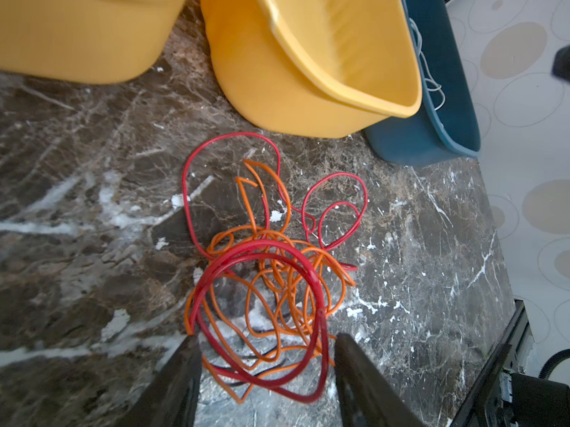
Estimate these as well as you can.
camera range to the spot at (x=41, y=409):
77 millimeters.
estimated depth of the spot at (x=391, y=154):
252 millimeters.
nearest pick (the spot at (x=293, y=48), the spot at (x=349, y=240)):
The spot at (x=293, y=48).
the spot at (x=3, y=297) camera distance:
76 millimeters.
farther target (the spot at (x=104, y=20), the spot at (x=496, y=381)):
The spot at (x=496, y=381).
Euclidean distance the spot at (x=391, y=154) to the spot at (x=41, y=409):
286 millimeters.
